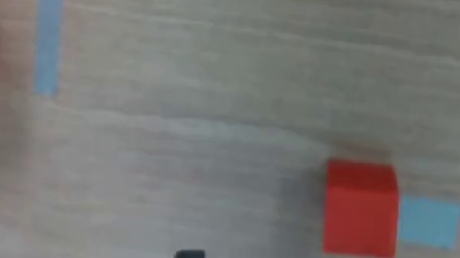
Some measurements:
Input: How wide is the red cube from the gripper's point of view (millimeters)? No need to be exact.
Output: 25 mm
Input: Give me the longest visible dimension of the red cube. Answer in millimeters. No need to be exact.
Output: 35 mm
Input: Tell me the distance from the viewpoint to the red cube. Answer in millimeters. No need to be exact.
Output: 204 mm
